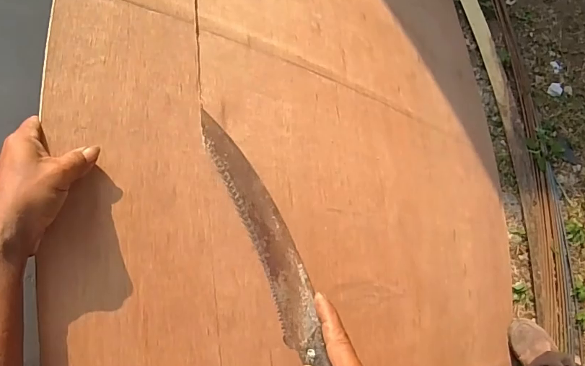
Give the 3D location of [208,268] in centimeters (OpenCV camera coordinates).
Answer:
(-8.9, 9.1, 46.6)

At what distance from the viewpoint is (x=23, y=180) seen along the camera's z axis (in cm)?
30.9

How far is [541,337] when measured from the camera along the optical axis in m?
1.046

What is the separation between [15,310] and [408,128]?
807mm

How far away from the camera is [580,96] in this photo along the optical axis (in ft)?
3.757

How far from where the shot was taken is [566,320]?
3.443ft

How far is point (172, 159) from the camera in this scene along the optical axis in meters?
0.471

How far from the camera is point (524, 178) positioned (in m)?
1.182

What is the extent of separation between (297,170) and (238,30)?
220 millimetres

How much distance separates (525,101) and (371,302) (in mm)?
925

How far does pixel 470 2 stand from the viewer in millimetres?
1317

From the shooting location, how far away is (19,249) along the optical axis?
0.300 meters

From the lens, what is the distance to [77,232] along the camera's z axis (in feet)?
1.205

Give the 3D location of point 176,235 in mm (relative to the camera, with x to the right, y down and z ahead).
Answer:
(-119, 53, 447)

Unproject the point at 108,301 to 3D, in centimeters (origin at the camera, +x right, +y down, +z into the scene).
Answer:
(-16.7, 10.4, 37.0)
